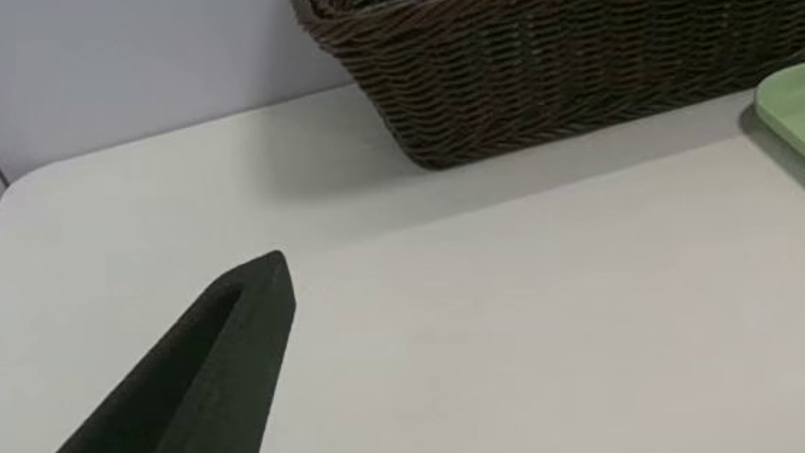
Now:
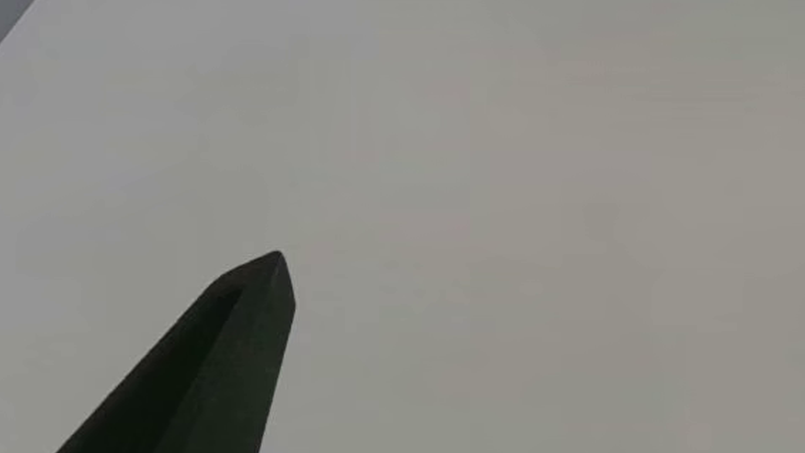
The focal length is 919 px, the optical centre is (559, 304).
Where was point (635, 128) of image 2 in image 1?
[481, 407]
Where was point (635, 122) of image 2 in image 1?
[480, 401]
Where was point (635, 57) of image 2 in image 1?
[471, 334]
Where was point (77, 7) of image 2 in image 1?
out of view
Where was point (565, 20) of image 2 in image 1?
[405, 308]
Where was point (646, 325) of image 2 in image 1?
out of view
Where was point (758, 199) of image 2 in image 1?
out of view
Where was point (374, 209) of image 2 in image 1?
out of view
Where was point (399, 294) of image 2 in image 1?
out of view
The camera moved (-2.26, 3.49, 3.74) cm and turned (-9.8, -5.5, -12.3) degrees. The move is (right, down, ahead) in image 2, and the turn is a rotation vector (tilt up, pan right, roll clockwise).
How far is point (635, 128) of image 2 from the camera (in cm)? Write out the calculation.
Match in image 1: (481, 407)
Lens distortion: small
Corrected for the turn = (481, 407) rotated by (9.8, 5.5, 12.3) degrees = (566, 241)
Shift in y = 241 - 128 = 113 px
Pixels from centre = 241 - 304 = -63 px
Depth = (focal length * move down - pixels from centre * move ahead) / shift = (919 * 3.49 - (-63) * 3.74) / 113 = (3207.31 - (-235.62)) / 113 = 3442.93 / 113 = 30.5 cm
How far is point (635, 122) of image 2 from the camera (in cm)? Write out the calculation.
Match in image 1: (480, 401)
Lens distortion: small
Corrected for the turn = (480, 401) rotated by (9.8, 5.5, 12.3) degrees = (566, 235)
Shift in y = 235 - 122 = 113 px
Pixels from centre = 235 - 304 = -69 px
Depth = (focal length * move down - pixels from centre * move ahead) / shift = (919 * 3.49 - (-69) * 3.74) / 113 = (3207.31 - (-258.06)) / 113 = 3465.37 / 113 = 30.7 cm
